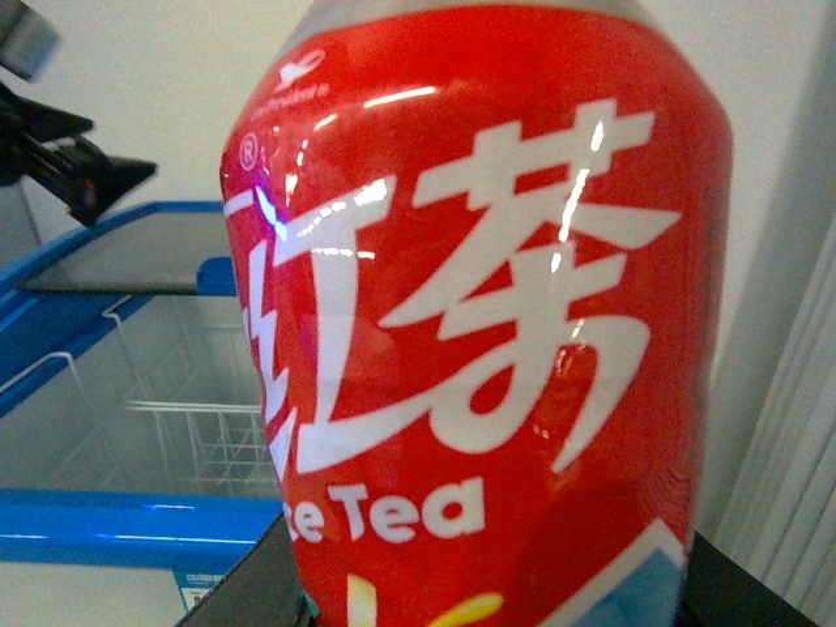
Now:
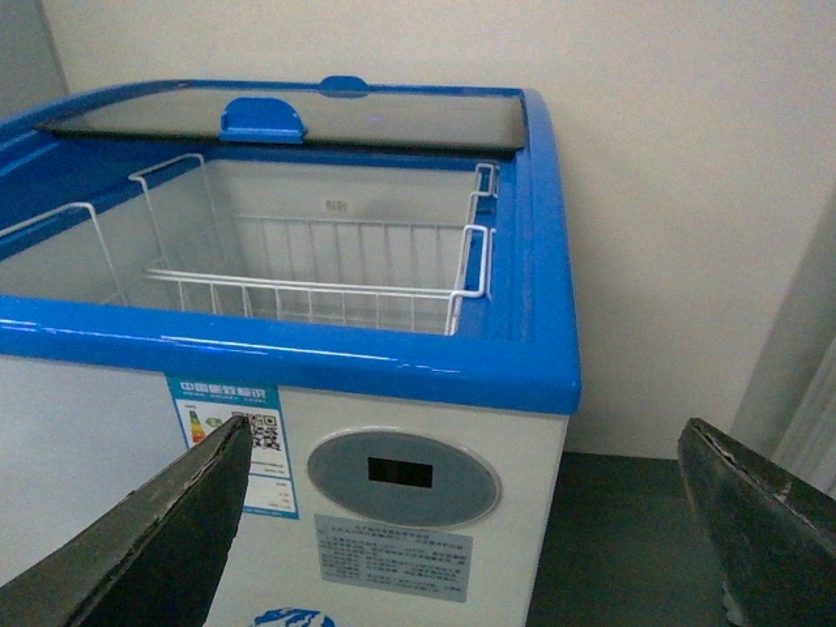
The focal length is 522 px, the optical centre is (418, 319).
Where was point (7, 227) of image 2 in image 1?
out of view
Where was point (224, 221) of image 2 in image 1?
[193, 333]
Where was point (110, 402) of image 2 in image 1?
[117, 593]
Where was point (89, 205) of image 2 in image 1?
[66, 354]
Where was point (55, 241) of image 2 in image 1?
[36, 393]
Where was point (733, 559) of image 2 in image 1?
on the gripper
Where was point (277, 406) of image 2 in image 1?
hidden
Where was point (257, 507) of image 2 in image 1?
out of view
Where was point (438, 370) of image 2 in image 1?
hidden
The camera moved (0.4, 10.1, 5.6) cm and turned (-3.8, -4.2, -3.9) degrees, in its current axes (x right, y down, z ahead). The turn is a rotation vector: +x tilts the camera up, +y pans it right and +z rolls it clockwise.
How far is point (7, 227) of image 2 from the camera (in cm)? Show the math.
Same point in image 1: out of view, so can't triangulate
Depth by eye ≈ 51.6 cm
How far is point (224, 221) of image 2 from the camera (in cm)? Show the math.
Same point in image 1: (193, 333)
Lens distortion: small
With the camera's turn undone = (193, 333) rotated by (3.8, 4.2, 3.9) degrees = (238, 285)
Disparity in y = 285 - 221 = 64 px
Pixels from centre = 285 - 319 = -34 px
Depth = (focal length · move down - pixels from centre · move ahead) / disparity = (522 · 10.1 - (-34) · 5.6) / 64 = (5272.2 - (-190.4)) / 64 = 5462.6 / 64 = 85.4 cm
